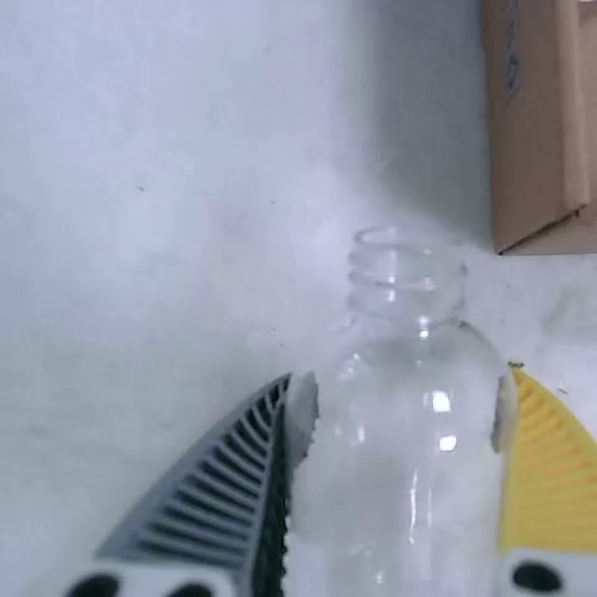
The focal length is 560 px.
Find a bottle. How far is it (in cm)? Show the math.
Position in the image: (398, 422)
Edges: (286, 412), (514, 412)
Size in pixels = 514 - 286 = 228 px
Actual size ~ 5.5 cm
Distance = focal length * actual size / size in pixels = 560 * 5.5 / 228 = 13.5 cm
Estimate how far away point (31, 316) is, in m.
0.150
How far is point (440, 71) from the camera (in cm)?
16.9
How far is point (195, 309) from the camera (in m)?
0.154
